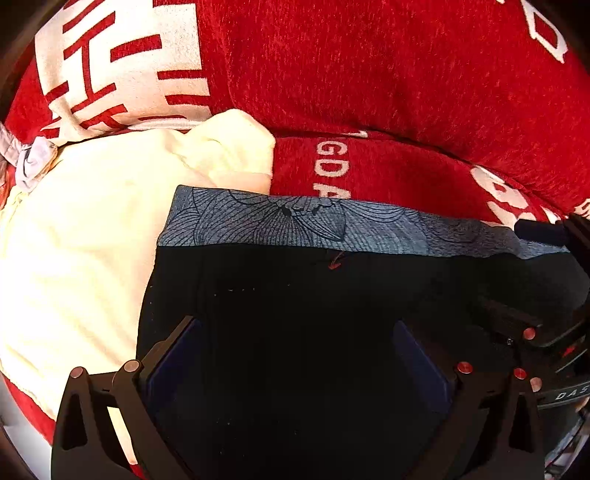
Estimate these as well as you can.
What's the camera depth reading for point 291,255? Tell me briefly.
Roughly 143 mm from the viewpoint.
Is point 119,153 nearer to the camera than point 176,320, or the other way round? Tell me briefly.
Should be point 176,320.
What distance separates point 282,116 from the camera? Tell me briefly.
About 206 mm from the camera.
